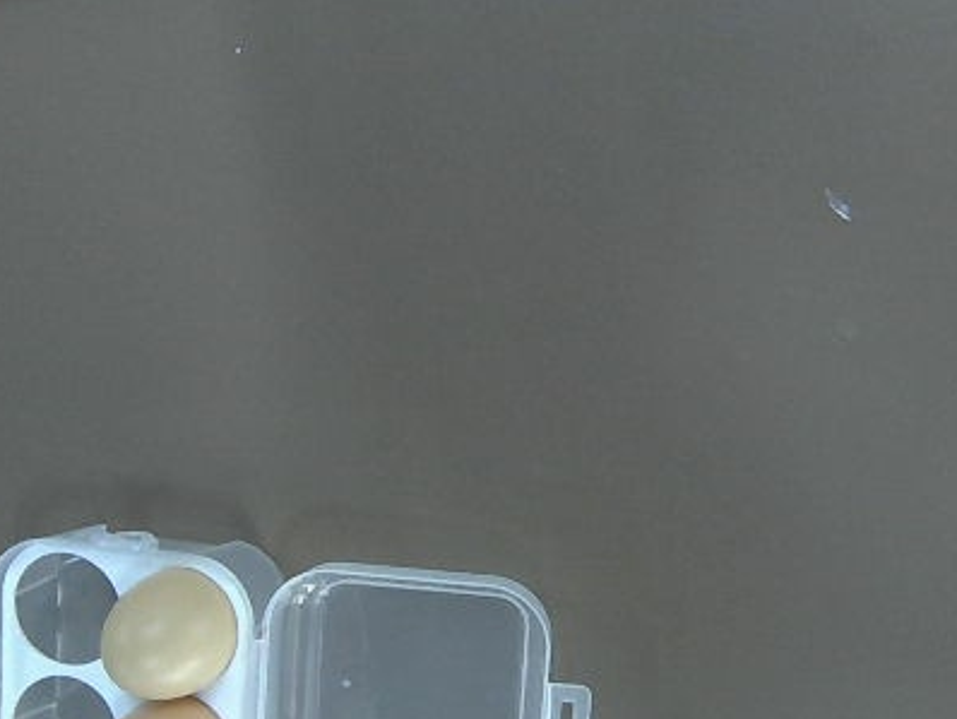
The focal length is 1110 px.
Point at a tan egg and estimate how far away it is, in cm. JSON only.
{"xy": [174, 631], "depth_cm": 37.6}
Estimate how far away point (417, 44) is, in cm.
39.0
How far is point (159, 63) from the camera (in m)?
0.404
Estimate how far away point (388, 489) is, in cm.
41.2
